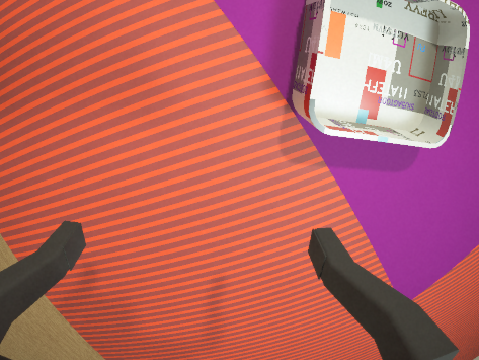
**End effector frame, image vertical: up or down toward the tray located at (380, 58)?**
up

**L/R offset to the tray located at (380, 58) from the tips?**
right by 6.0 inches

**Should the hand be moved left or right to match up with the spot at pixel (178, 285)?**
left

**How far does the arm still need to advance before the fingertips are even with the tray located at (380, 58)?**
about 5.2 inches

